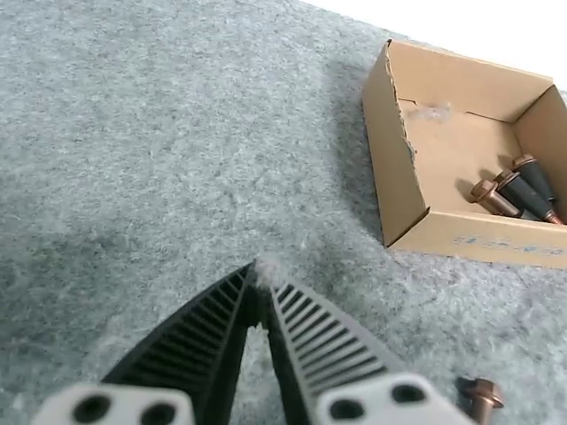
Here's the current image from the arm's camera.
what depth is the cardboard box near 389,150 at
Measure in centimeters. 26.5 cm
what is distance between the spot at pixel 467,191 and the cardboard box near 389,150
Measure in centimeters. 8.1 cm
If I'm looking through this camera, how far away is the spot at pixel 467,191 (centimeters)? 30.0 cm
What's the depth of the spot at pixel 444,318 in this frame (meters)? 0.239 m
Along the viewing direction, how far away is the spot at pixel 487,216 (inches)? 8.9 in
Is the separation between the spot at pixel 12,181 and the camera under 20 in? Yes
